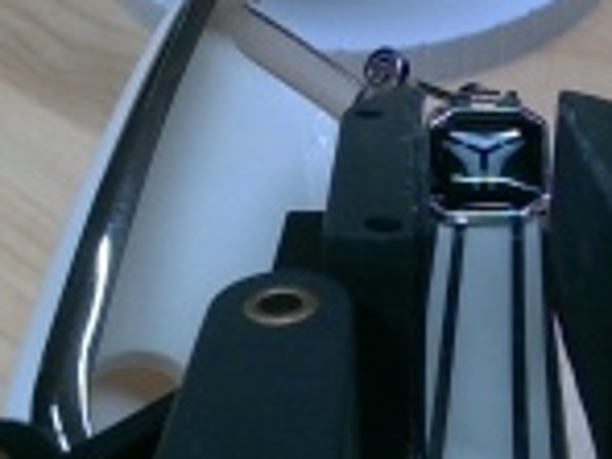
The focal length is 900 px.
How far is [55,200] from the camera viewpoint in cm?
22.0

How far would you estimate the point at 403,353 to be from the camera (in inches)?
3.05

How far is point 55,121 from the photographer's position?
233 mm

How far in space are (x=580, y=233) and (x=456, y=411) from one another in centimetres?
2.1

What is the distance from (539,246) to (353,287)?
0.099 ft

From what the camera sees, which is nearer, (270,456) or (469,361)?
(270,456)

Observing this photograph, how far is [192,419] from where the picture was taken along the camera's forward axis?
6.2 centimetres

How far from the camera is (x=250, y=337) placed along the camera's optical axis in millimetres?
70

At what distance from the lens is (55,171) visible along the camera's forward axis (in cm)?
22.5

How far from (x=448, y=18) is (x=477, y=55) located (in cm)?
1.2

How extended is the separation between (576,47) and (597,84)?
13 millimetres

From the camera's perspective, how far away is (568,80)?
0.734 ft

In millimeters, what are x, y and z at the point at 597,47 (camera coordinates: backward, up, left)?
(-228, 48, -78)

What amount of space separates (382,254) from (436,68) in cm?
15.5

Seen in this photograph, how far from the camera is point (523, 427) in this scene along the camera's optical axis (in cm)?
8.2

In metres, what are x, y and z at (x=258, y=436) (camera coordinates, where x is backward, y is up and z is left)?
(-0.060, -0.013, 0.003)

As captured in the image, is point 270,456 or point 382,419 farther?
point 382,419

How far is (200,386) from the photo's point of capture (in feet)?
0.21

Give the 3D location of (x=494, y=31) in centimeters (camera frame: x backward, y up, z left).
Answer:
(-21.8, 5.0, -4.7)
